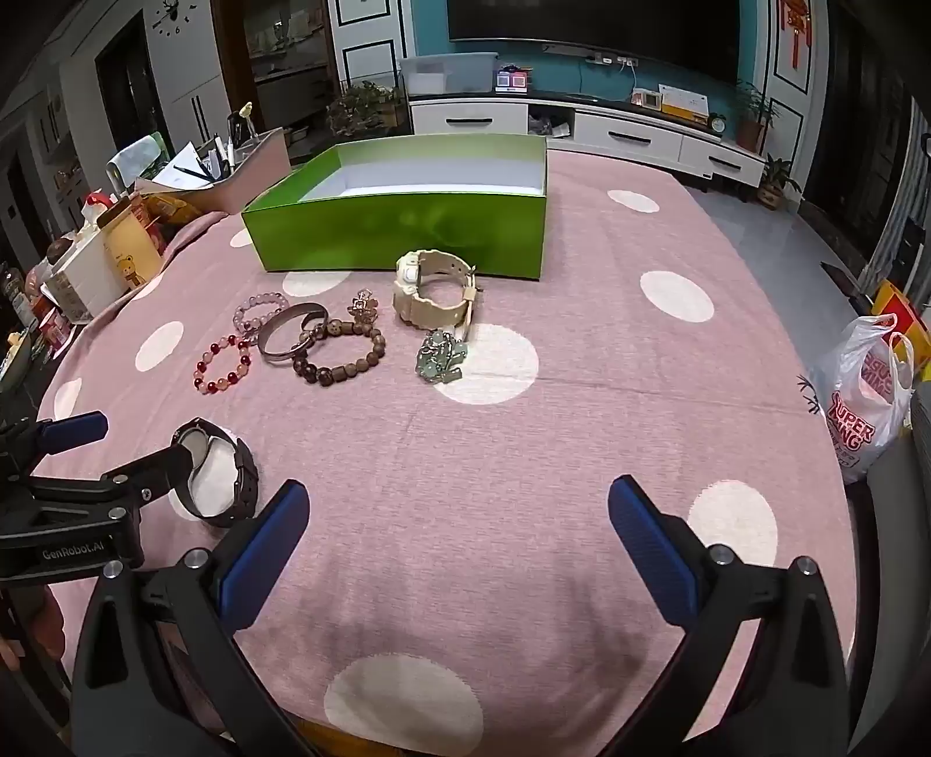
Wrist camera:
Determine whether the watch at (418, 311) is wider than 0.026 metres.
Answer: yep
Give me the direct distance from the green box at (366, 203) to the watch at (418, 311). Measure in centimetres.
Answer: 10.1 centimetres
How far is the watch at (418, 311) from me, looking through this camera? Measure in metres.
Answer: 0.239 metres
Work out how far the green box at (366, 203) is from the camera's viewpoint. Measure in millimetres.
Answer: 248 millimetres
